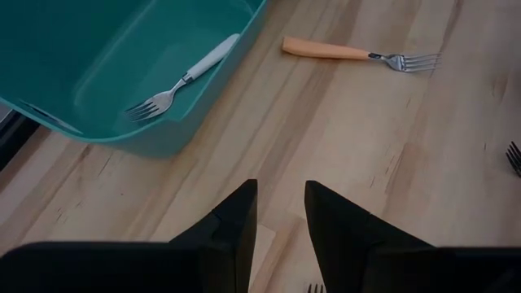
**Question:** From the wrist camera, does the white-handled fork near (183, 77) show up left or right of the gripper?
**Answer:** left

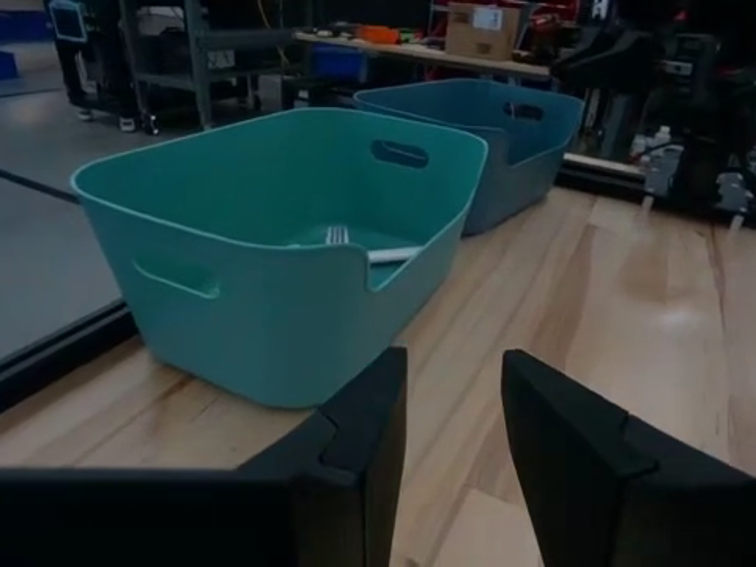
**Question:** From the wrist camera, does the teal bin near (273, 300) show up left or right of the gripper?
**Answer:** left

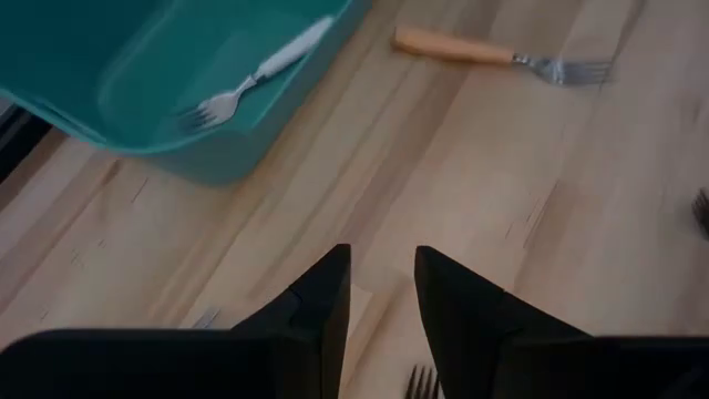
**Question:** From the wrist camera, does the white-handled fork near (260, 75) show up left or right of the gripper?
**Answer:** left

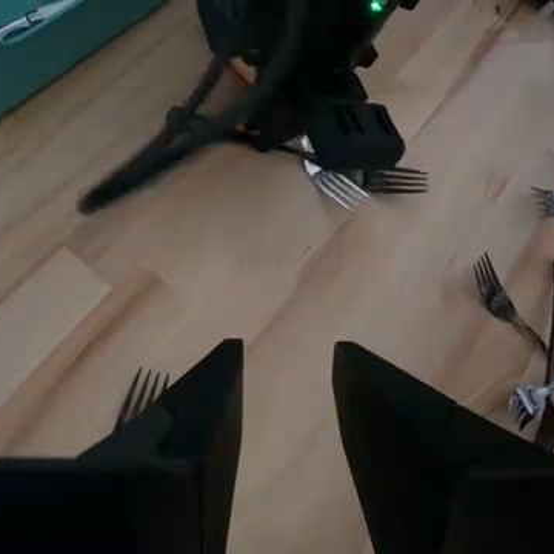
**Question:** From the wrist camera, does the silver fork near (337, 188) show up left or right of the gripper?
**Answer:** right

